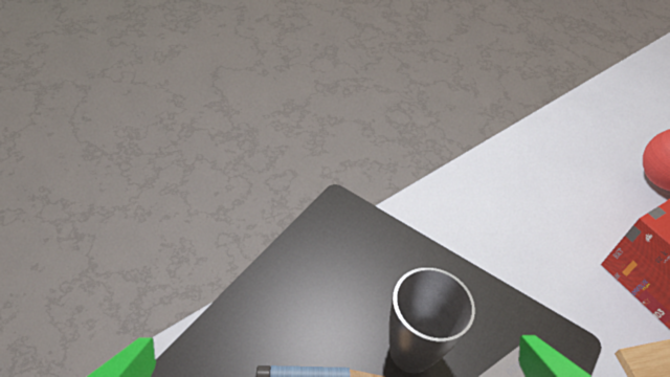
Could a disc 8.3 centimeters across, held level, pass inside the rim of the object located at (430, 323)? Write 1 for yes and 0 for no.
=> 0
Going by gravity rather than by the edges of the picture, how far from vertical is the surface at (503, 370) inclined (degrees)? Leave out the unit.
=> 90
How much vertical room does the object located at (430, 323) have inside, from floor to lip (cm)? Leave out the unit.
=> 7.3
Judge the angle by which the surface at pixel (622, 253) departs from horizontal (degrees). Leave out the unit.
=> 90
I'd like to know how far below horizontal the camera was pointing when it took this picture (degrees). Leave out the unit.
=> 49
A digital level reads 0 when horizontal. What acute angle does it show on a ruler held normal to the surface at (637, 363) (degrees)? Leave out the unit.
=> 90
